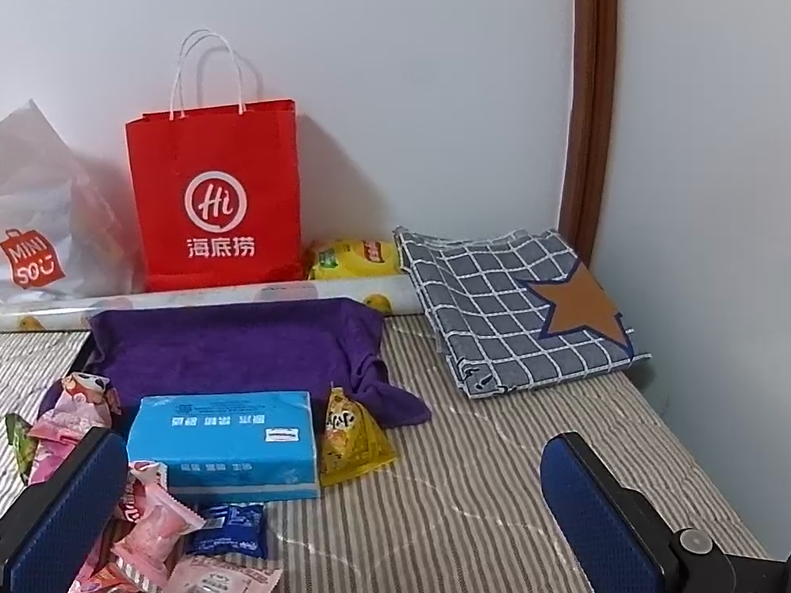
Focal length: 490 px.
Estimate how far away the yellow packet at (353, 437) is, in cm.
41.9
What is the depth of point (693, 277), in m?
0.504
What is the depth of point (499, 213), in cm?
78.4
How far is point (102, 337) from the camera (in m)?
0.566
